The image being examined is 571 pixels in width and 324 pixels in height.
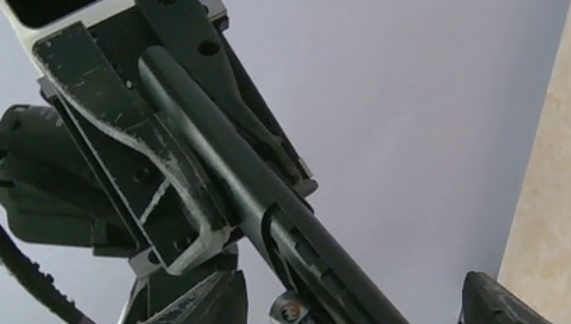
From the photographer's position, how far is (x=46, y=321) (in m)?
0.734

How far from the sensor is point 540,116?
66.2cm

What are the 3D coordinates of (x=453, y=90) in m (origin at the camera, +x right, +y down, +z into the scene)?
(0.203, -0.087, 0.714)

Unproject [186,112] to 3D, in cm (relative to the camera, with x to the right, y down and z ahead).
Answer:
(-2.7, -1.4, 17.6)

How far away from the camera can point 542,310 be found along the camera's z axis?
23.02 inches

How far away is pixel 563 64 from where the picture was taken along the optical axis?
0.635 m

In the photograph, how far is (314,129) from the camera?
0.714 metres

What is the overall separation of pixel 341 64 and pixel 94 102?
1.678 feet

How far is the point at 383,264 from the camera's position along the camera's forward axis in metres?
0.747

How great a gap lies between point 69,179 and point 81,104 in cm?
11.9

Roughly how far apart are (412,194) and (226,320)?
63.0 cm

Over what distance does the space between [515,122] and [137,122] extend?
62.2 centimetres

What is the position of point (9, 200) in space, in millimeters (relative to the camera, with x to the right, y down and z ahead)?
(-141, 21, 332)

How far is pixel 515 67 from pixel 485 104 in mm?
58

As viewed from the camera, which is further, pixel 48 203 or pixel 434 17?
pixel 434 17

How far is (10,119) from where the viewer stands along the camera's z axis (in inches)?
12.85

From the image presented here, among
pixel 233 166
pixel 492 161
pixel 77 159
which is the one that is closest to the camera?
pixel 233 166

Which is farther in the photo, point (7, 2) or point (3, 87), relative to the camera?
point (3, 87)

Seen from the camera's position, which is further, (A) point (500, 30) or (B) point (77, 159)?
(A) point (500, 30)

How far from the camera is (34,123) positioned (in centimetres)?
32.4

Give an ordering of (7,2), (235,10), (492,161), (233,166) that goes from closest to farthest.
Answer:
(233,166)
(7,2)
(235,10)
(492,161)

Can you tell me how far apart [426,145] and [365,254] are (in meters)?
0.155

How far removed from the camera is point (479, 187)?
29.02 inches
